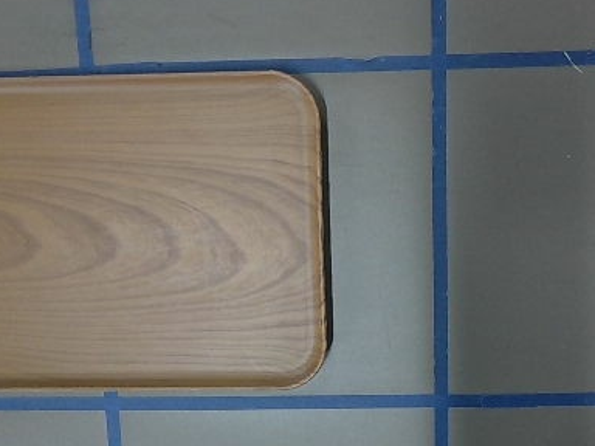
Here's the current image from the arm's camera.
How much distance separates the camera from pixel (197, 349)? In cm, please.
52.5 centimeters.
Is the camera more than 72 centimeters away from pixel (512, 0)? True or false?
False.
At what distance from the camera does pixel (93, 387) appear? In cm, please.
54.0 centimeters.
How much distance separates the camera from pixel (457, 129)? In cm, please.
48.2 centimeters.
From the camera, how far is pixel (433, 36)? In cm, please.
47.7 centimeters.
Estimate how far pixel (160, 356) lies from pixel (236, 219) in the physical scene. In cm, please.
11.6 centimeters.
